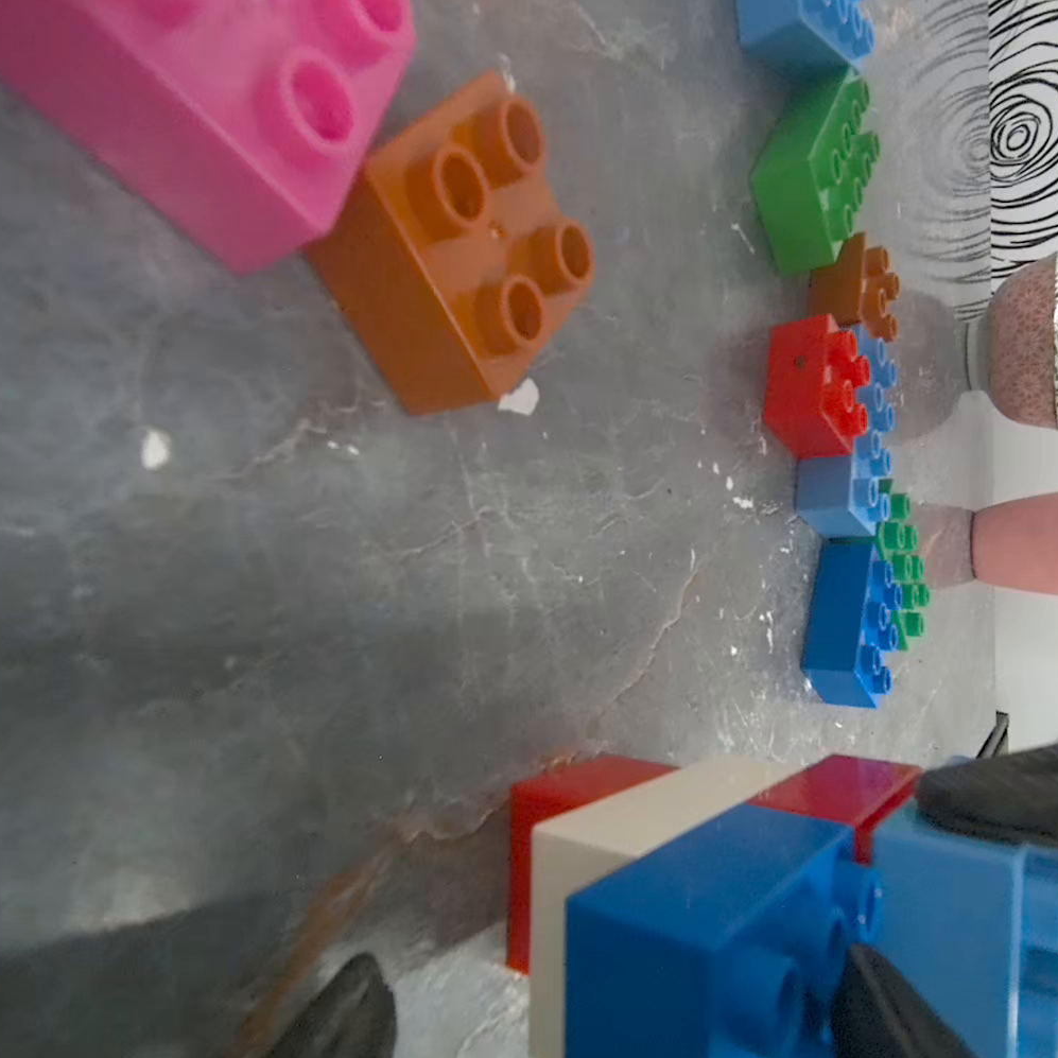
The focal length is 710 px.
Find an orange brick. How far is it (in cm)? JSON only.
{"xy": [454, 260], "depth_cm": 9.3}
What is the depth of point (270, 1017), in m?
0.09
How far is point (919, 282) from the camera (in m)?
0.41
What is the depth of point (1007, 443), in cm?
68.0
